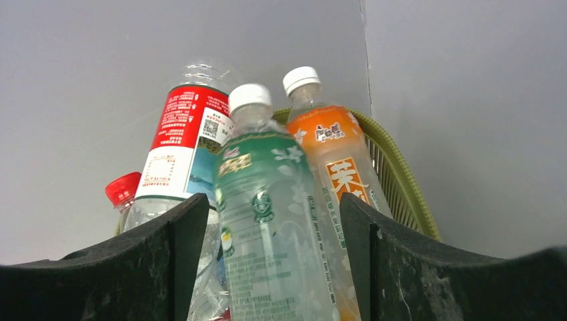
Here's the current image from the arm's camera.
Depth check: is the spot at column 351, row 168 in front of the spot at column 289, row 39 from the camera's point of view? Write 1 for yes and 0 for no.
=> 1
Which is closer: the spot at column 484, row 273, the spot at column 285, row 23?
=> the spot at column 484, row 273
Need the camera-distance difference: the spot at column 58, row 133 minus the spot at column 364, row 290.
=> 19.3 centimeters
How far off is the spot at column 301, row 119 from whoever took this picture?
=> 21.5 centimeters
